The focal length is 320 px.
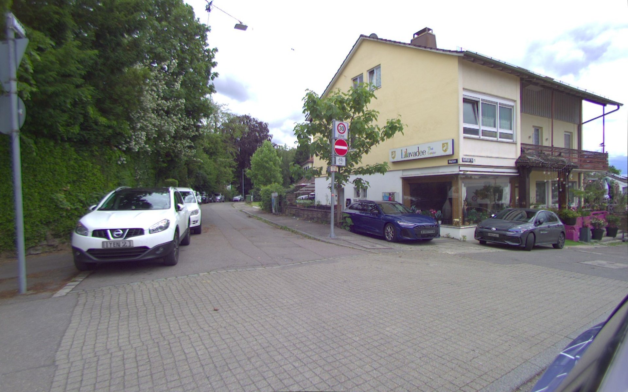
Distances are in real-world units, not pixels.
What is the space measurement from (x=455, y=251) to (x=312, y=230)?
5083 millimetres

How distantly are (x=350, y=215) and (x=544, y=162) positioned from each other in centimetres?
923

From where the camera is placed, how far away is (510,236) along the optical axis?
11115 millimetres

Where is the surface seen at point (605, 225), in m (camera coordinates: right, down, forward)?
(15.49, 1.67, 17.02)

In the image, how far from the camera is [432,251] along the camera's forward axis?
9523 mm

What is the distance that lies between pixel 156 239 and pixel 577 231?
18858 mm

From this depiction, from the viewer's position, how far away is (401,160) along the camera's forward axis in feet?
51.0

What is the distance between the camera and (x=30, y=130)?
7.40 metres

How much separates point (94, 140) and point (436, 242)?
11.2 m

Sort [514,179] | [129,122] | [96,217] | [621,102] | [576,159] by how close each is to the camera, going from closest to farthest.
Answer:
[96,217] < [129,122] < [514,179] < [576,159] < [621,102]

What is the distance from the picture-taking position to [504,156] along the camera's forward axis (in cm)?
1426

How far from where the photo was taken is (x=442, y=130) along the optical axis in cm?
1356

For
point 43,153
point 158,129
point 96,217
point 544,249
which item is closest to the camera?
point 96,217

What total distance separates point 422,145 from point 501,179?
400 cm

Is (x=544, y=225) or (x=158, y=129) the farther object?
(x=158, y=129)

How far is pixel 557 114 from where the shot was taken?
19.7 m

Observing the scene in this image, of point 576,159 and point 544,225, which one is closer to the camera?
point 544,225

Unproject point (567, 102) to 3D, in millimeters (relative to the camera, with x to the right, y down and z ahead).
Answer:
(16058, -5376, 20218)

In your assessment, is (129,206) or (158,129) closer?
(129,206)

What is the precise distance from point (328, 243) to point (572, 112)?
20.4 meters

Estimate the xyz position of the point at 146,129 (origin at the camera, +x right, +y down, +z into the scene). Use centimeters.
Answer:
(-603, -224, 1197)

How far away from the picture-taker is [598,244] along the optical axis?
15.2 meters

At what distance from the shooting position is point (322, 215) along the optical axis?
50.0ft
